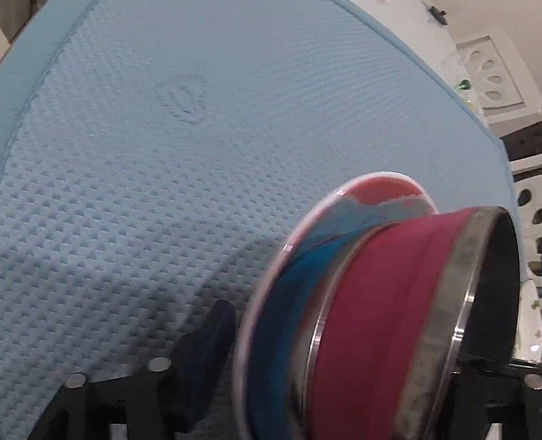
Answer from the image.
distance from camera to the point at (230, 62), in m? 0.180 metres
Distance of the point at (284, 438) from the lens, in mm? 75 millimetres
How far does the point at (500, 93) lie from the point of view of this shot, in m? 0.623 metres
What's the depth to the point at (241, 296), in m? 0.146 metres
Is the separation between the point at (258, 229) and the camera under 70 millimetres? no
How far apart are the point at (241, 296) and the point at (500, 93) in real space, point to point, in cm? 91.0 centimetres
